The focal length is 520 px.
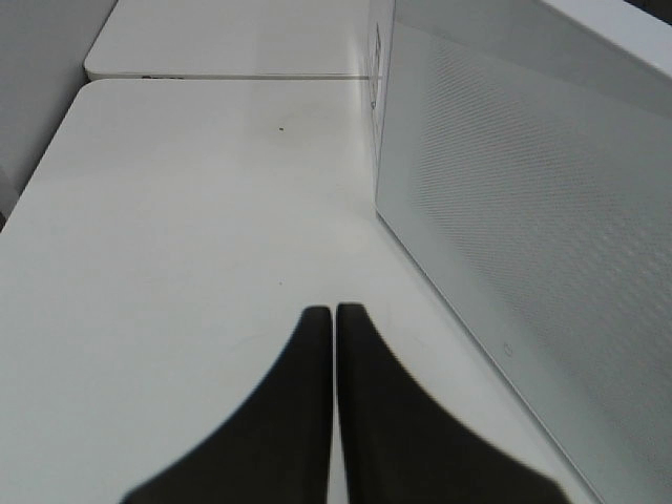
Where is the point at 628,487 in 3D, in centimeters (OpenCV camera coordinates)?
(16.6, 14.6, 29.4)

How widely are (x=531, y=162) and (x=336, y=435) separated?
0.218m

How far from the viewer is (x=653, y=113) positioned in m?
0.207

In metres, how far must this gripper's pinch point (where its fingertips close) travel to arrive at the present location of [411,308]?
0.313

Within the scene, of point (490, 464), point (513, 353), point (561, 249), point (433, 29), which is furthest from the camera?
point (513, 353)

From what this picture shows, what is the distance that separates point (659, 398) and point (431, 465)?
245 millimetres

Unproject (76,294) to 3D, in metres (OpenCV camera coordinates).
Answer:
(-0.214, 0.054, 0.434)

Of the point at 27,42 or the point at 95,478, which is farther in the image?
the point at 27,42

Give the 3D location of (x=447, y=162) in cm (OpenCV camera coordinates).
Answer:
(7.7, -4.5, 35.2)

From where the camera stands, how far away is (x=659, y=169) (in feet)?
0.700

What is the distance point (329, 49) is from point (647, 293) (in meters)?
0.556

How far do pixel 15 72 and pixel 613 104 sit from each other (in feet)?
1.801

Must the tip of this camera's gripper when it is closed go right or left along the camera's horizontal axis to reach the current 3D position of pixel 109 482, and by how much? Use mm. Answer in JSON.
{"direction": "left", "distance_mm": 143}

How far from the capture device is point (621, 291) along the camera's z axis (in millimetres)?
253

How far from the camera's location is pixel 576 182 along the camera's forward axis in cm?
25.6

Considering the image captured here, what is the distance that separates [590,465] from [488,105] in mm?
229

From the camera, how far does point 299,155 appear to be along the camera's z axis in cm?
55.6

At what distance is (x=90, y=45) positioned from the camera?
699mm

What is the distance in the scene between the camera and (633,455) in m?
0.280

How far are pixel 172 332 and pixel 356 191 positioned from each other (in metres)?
0.220

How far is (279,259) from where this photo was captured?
46.0 centimetres

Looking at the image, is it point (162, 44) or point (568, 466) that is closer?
point (568, 466)

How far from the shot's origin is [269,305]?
427 mm

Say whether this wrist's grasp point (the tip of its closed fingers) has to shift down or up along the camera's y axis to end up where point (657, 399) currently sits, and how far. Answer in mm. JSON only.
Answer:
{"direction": "down", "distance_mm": 51}

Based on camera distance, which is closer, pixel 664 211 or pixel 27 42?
pixel 664 211

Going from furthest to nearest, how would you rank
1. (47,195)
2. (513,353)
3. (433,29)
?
(47,195) → (513,353) → (433,29)

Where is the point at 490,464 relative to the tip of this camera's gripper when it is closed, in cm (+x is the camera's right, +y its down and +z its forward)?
(1.9, -0.4, -5.9)
